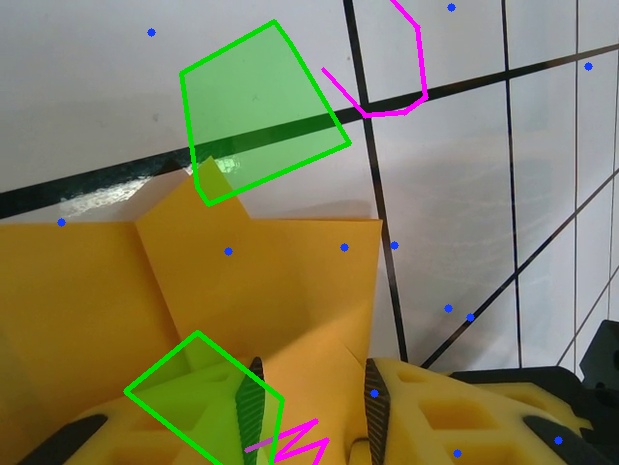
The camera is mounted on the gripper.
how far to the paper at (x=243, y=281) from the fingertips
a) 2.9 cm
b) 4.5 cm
a) 2.9 cm

